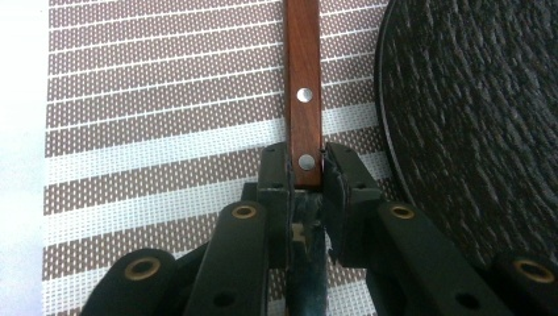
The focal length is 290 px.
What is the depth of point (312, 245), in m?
0.09
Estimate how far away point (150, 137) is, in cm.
11.7
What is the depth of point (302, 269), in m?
0.09
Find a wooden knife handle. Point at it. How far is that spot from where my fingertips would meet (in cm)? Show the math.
Where the fingertips would meet: pixel (303, 177), depth ≈ 11.4 cm
Wooden knife handle: pixel (303, 78), depth ≈ 10.0 cm
Forward = object depth − fingertip depth = 10.0 − 11.4 = -1.4 cm
Right of the fingertips ≈ -0.1 cm
Down from the fingertips ≈ -3.5 cm
Total distance = √(forward² + right² + down²) = √((-1.4)² + (-0.1)² + (-3.5)²) = 3.8 cm
